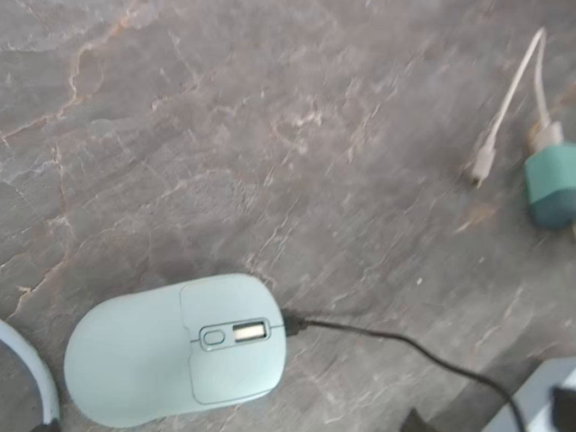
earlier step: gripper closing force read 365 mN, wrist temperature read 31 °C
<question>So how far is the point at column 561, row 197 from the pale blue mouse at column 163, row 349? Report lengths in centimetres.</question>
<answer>25.4</answer>
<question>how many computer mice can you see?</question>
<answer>there's one computer mouse.</answer>
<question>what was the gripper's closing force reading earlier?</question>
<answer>the closing force read 365 mN.</answer>
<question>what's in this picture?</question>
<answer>a pale blue-green computer mouse with a black cable sits on a grey marbled surface, with a short white cable and a green and dark teal item off to the right.</answer>
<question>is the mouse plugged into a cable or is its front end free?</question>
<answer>it has a black cable plugged into its front end.</answer>
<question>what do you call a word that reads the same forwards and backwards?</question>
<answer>a palindrome</answer>
